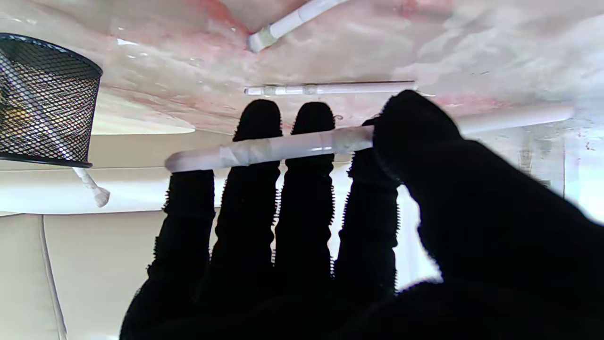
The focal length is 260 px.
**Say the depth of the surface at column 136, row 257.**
It's roughly 0.441 m from the lens.

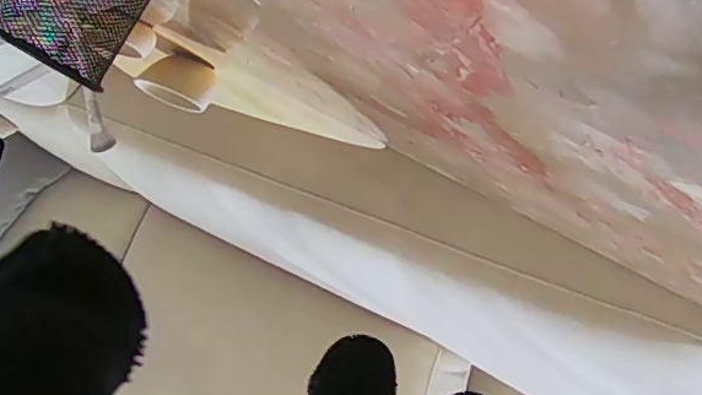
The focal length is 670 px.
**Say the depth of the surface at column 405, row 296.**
It's roughly 0.583 m from the lens.

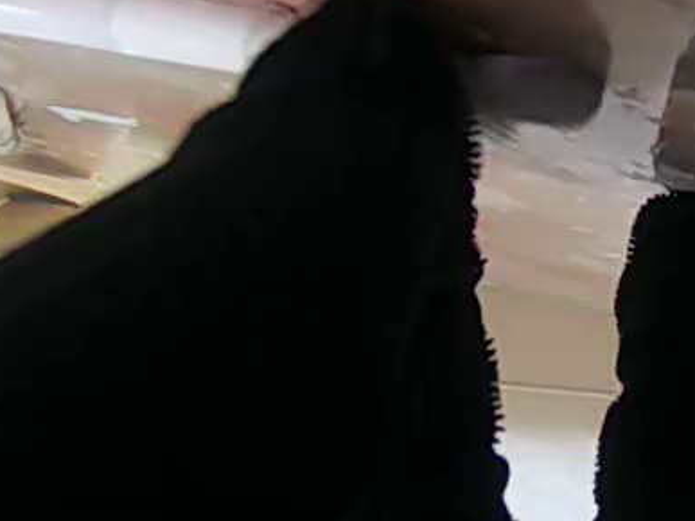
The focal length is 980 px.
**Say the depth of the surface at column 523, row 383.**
It's roughly 0.569 m from the lens.

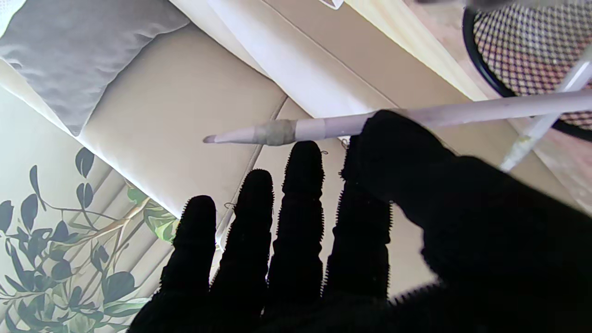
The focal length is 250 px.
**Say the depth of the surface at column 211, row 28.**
It's roughly 0.313 m from the lens.

